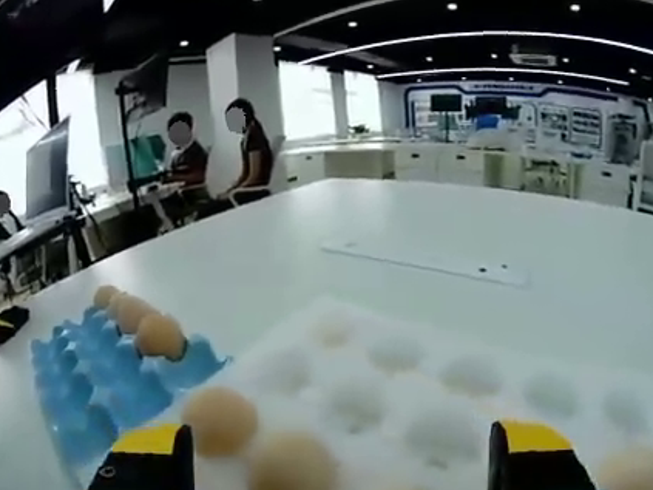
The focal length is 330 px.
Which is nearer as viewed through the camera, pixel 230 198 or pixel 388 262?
pixel 388 262

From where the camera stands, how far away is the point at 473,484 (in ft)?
0.35

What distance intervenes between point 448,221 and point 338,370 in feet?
1.50

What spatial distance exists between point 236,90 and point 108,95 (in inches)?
79.23

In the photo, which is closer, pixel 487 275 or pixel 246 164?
pixel 487 275

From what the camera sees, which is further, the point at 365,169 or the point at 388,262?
the point at 365,169

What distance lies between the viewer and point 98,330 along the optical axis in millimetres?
273

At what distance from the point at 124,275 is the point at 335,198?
552 mm

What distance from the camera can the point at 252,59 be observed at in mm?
4188

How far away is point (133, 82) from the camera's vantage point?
1.57m

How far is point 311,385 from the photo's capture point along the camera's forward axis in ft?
0.61

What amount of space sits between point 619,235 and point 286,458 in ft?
2.22

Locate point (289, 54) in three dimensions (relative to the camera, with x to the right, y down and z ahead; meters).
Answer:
(-0.766, -3.815, 5.711)

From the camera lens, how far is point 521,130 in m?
2.57

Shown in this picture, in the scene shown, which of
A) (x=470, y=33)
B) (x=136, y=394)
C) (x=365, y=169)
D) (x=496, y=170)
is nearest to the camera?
(x=136, y=394)

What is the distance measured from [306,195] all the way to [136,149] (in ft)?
4.41

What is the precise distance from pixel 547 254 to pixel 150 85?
6.526 ft

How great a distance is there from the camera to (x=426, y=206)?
695 mm

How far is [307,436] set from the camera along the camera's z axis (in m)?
0.13

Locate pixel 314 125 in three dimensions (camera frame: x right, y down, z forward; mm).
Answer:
(-269, -2473, 6464)

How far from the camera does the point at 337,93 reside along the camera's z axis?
254.52 inches

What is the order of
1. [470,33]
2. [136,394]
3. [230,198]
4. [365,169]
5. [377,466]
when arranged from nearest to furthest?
[377,466] < [136,394] < [230,198] < [365,169] < [470,33]

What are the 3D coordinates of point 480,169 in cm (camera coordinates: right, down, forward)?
(122.0, -62.8, 235.7)
